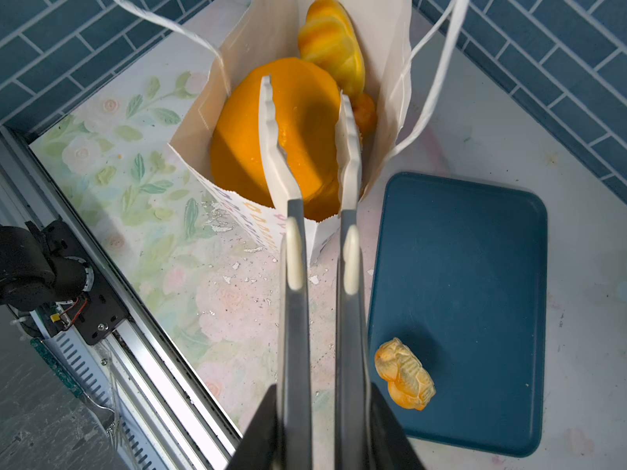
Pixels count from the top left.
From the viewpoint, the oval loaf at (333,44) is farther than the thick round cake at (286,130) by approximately 5.3 cm.
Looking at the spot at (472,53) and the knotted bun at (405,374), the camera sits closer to the knotted bun at (405,374).
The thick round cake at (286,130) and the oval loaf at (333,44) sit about 11.2 cm from each other.
